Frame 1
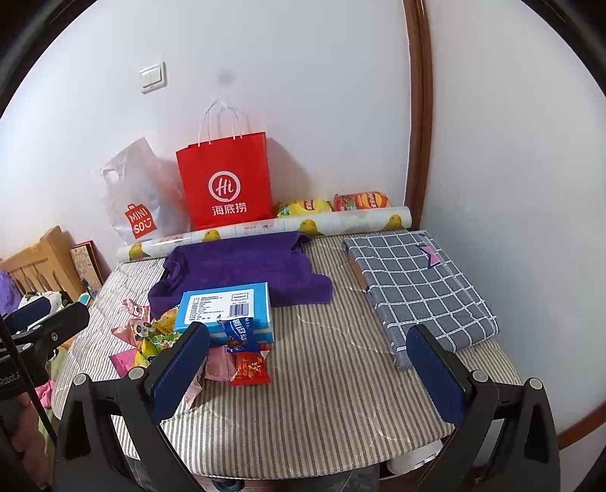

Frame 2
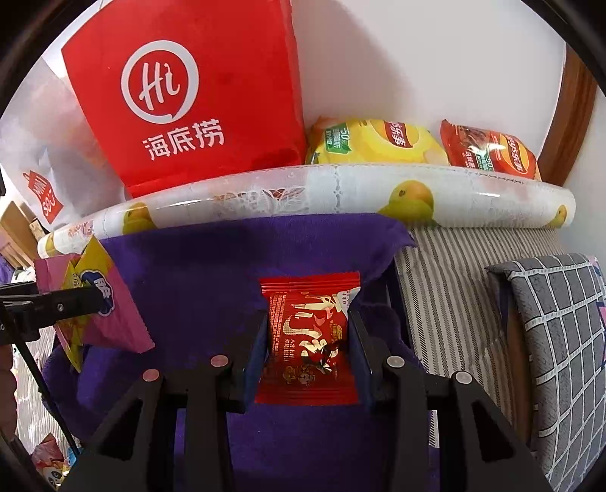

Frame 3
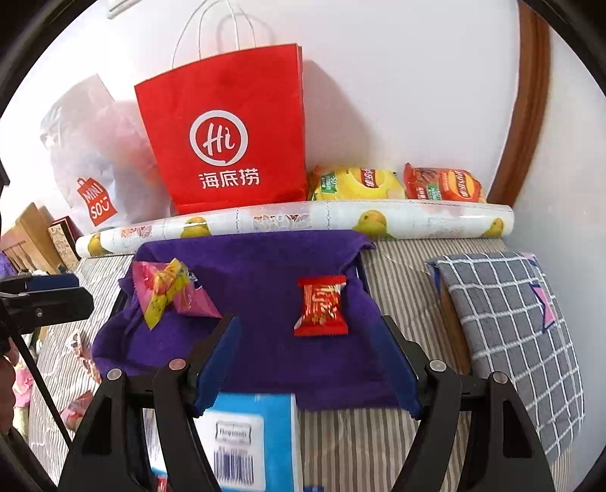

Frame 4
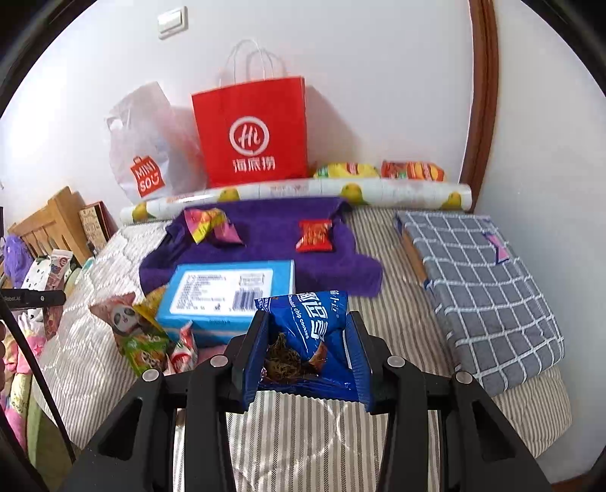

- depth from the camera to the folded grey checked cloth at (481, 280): 0.277 m.
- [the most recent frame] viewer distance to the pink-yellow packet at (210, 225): 0.349 m.
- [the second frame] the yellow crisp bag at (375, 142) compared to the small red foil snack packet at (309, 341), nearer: The small red foil snack packet.
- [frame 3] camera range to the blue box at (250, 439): 0.125 m.
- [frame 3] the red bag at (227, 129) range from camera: 0.255 m.
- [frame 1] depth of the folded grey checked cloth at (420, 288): 0.411 m.
